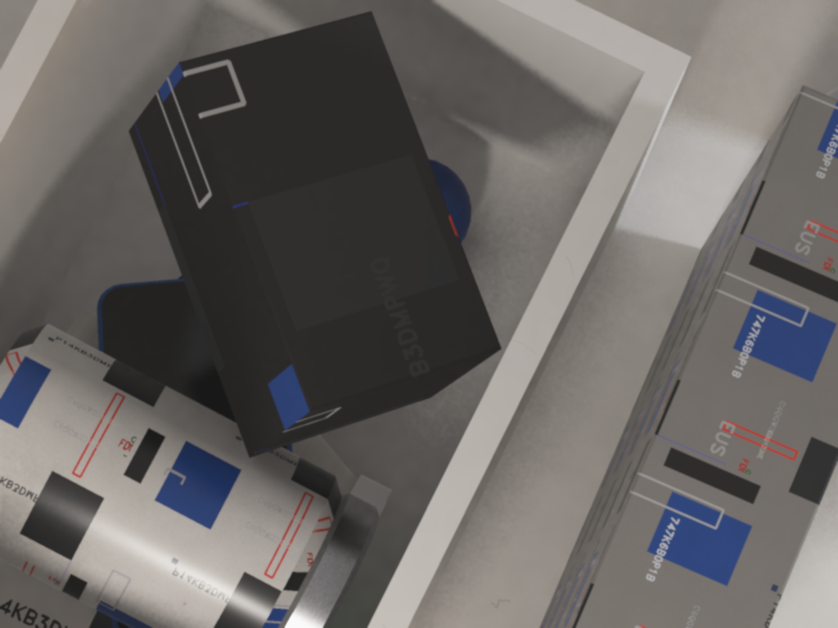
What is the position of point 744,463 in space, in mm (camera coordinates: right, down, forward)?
(96, 44, 822)

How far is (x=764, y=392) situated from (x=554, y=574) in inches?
11.65

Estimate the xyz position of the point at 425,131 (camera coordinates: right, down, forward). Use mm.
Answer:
(2, -74, 1129)

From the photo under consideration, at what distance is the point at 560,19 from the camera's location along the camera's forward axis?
913 mm

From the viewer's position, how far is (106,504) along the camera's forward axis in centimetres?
92.9

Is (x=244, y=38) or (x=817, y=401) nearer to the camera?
(x=817, y=401)

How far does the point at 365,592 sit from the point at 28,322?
17.0 cm

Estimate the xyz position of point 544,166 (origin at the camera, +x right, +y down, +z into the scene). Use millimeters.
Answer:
(50, -59, 1119)

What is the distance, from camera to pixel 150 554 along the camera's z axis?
932mm

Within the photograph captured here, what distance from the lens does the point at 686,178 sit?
3.706 ft

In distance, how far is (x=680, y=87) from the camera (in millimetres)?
1135

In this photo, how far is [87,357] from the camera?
953mm

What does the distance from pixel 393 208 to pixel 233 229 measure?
53 mm

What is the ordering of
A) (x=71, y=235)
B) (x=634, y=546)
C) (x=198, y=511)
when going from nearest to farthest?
(x=634, y=546)
(x=198, y=511)
(x=71, y=235)

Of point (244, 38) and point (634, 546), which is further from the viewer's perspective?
point (244, 38)

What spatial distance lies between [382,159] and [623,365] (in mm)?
235

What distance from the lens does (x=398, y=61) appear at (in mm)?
1066

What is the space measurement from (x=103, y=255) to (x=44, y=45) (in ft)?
0.720

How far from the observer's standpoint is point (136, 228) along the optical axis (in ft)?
3.682

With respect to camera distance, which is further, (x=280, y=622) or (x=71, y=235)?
(x=71, y=235)

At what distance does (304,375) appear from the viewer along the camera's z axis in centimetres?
88.6

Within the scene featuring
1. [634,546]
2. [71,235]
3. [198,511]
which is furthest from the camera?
[71,235]

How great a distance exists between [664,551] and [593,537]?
128 mm
